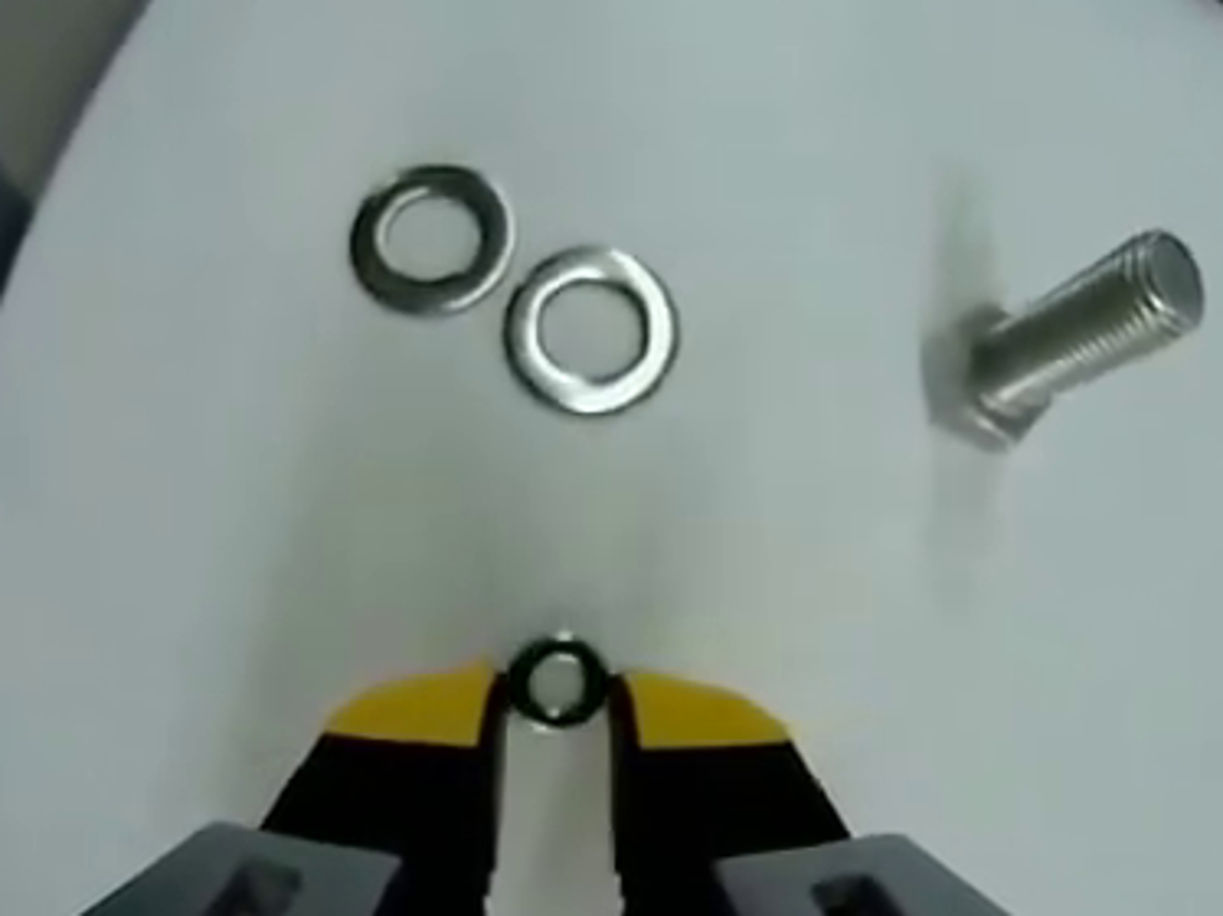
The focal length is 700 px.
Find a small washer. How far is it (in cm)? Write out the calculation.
Location: (613, 269)
Edges: (514, 369), (666, 293)
Apparent size = √((666 - 514)² + (369 - 293)²) = 170 px
Actual size ≈ 3.5 cm
Depth = focal length × actual size / apparent size = 700 × 3.5 / 170 = 14.4 cm
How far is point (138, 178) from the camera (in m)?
0.15
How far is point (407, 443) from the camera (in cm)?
13.2
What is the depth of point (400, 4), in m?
0.17
